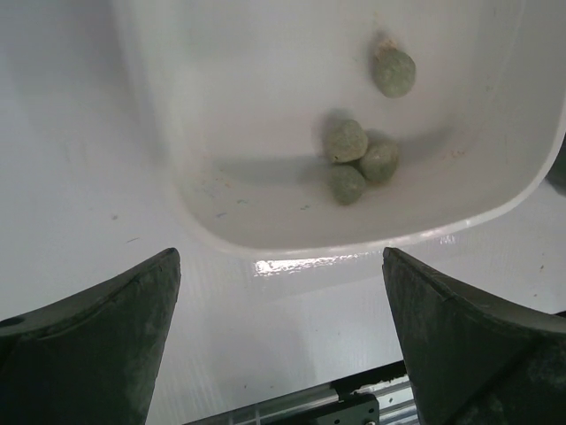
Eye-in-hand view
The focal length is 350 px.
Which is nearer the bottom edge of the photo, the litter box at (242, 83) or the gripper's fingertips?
the gripper's fingertips

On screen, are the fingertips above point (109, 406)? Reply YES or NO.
YES

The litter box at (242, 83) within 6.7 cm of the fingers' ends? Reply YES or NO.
NO

